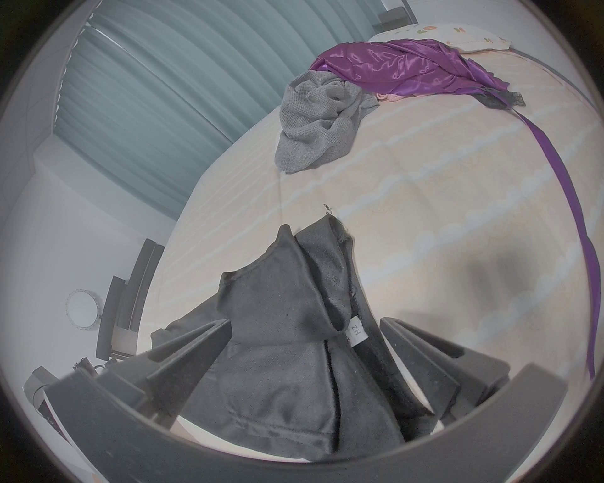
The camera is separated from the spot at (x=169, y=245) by 75.4 centimetres.
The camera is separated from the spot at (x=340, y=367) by 10.4 centimetres.
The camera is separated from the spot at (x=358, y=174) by 19.1 centimetres.
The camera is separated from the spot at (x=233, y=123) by 119.2 centimetres.
